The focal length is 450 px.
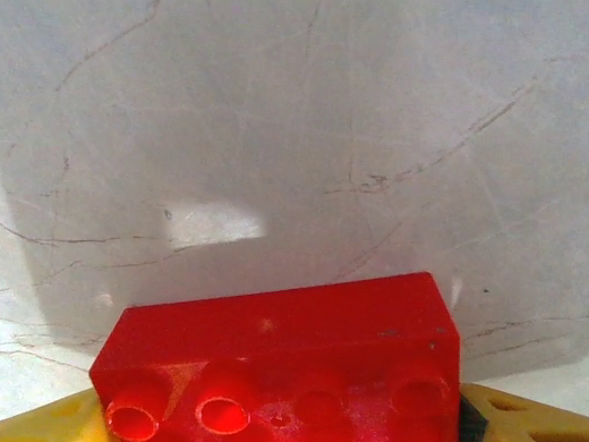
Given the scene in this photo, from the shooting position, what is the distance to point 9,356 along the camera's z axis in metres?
0.098

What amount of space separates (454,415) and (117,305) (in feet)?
0.228

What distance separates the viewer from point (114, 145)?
0.254ft

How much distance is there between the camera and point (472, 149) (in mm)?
77

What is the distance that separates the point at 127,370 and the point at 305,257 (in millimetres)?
38

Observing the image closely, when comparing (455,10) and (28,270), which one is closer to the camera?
(455,10)

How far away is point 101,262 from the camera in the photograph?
3.44 inches

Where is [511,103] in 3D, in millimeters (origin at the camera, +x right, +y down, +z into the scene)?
(35, -19, 74)

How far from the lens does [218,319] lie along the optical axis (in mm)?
84

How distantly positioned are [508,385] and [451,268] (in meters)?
0.036

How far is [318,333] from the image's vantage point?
7.6 centimetres

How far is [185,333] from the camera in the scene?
8.2cm

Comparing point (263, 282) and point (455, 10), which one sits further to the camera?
point (263, 282)

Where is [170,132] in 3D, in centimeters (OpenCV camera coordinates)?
(-2.1, -1.5, 7.6)

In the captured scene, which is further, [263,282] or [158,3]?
[263,282]

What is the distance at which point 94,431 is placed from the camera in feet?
0.239

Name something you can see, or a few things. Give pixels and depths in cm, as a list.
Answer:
- red lego (280,389): 7.6 cm

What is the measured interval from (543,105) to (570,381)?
2.49 inches
